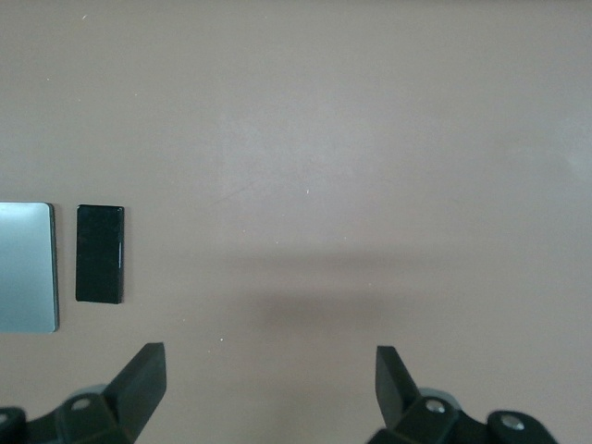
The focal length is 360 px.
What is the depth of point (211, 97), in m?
0.56
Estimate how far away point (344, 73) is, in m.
0.55
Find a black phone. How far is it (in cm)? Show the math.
Position in the image: (99, 240)
Opposite edges: (98, 301), (100, 205)
Size in pixels = sqrt((100 - 98)**2 + (301 - 205)**2) = 96 px
Physical size ~ 15.6 cm
Depth = focal length * physical size / size in pixels = 360 * 15.6 / 96 = 58.5 cm
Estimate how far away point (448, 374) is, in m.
0.58
